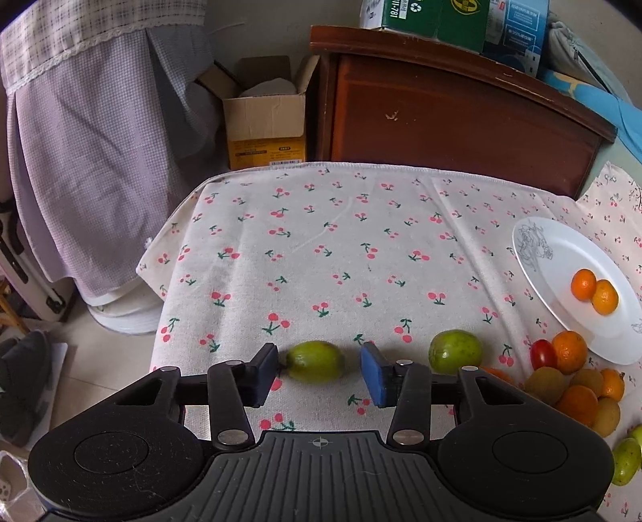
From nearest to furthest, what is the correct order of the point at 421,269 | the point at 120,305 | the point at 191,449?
the point at 191,449 < the point at 421,269 < the point at 120,305

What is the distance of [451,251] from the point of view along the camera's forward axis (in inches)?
9.82

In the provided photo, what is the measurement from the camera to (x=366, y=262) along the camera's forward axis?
23.3 cm

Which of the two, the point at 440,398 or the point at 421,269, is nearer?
the point at 440,398

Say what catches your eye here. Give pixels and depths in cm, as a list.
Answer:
- dark wooden headboard (453, 112): 29.2 cm
- lilac checked curtain (100, 168): 31.8 cm
- rounder green fruit (455, 351): 15.2 cm
- open cardboard box (265, 120): 40.6 cm
- oval green fruit (315, 359): 15.1 cm
- cherry-print cloth (321, 249): 24.0 cm

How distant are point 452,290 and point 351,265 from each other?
0.081m

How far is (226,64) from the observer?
1.807 feet

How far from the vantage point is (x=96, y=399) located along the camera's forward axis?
41.9 cm

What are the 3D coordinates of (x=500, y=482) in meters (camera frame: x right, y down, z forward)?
(0.035, 0.040, 0.041)

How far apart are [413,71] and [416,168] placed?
12.3cm

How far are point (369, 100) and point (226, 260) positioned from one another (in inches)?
9.05

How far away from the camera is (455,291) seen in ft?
0.707

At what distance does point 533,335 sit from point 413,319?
0.340 feet

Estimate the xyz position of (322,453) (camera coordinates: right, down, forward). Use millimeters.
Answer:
(0, 37, 56)

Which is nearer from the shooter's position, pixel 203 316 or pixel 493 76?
pixel 203 316

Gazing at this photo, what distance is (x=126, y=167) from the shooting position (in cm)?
34.0

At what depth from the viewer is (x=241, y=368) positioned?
10.6 centimetres

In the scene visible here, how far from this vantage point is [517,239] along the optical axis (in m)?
0.249
